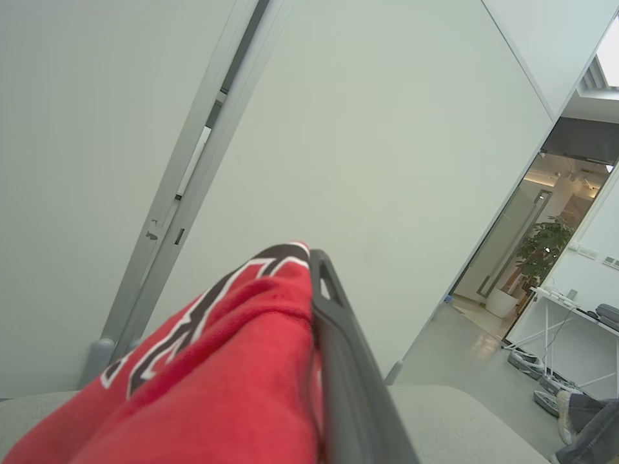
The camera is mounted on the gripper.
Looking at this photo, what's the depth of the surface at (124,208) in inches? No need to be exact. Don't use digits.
Twenty-one inches
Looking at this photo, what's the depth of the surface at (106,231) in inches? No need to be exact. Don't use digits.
Twenty-one inches
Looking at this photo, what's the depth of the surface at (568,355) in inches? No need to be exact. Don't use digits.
One hundred fourteen inches
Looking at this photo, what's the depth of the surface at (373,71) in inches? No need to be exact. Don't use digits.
Twenty-six inches
